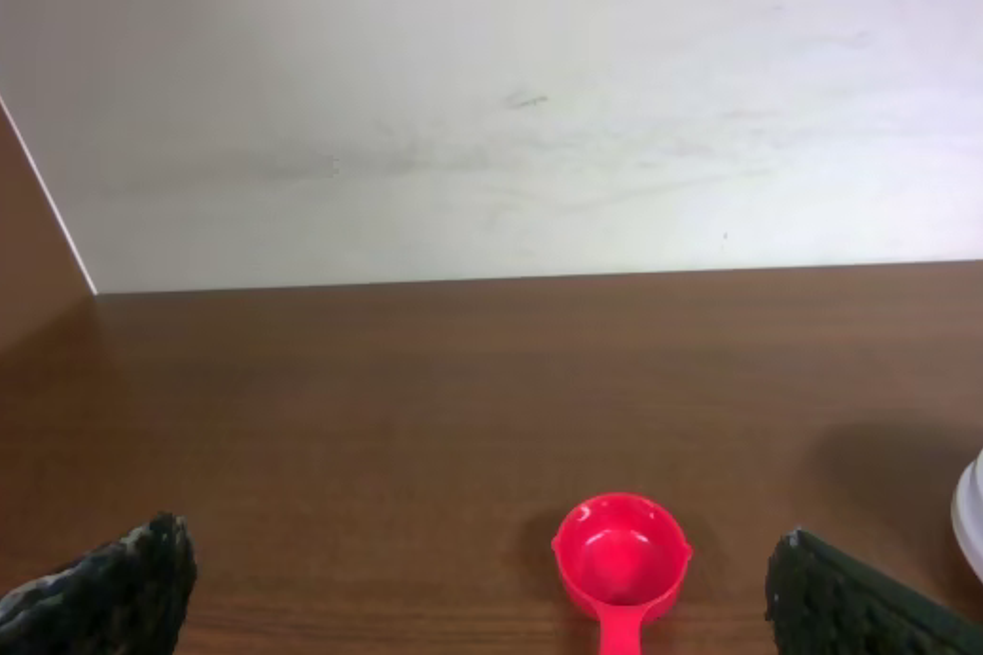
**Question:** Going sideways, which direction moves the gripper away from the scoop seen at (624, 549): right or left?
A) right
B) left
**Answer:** B

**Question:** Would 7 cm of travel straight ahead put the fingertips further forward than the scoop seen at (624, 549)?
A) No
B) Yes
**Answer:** A

